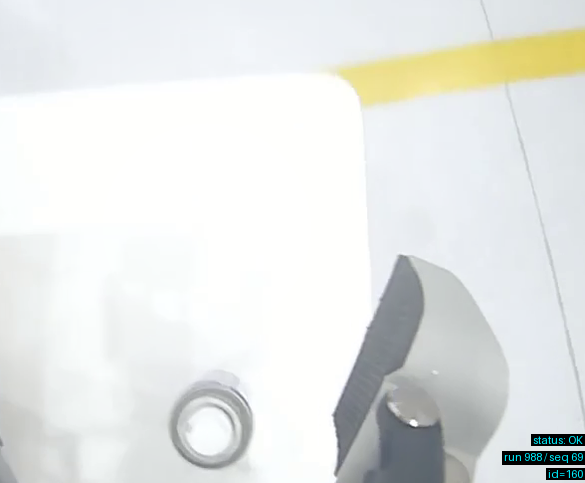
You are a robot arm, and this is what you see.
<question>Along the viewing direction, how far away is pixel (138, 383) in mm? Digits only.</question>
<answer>324</answer>
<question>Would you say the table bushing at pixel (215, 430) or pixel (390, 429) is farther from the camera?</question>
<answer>table bushing at pixel (215, 430)</answer>
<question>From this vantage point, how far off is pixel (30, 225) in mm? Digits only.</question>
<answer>331</answer>
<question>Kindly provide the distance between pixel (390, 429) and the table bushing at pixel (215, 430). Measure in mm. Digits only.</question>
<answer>167</answer>
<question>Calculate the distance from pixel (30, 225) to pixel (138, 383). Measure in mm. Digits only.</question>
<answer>142</answer>
